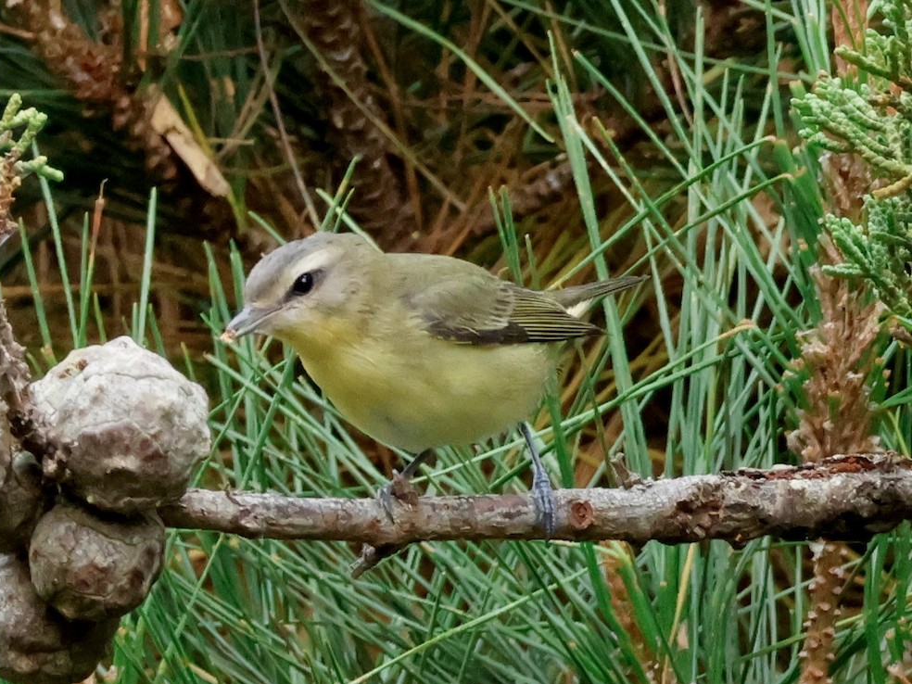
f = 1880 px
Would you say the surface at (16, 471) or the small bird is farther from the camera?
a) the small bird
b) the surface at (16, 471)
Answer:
a
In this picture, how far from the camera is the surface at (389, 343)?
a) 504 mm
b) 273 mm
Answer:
a
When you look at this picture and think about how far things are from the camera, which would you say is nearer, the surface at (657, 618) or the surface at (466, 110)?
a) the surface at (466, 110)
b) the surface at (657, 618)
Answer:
b
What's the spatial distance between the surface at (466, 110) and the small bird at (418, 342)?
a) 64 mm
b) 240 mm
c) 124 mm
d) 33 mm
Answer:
a
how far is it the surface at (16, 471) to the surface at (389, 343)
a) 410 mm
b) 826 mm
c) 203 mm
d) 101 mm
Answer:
c
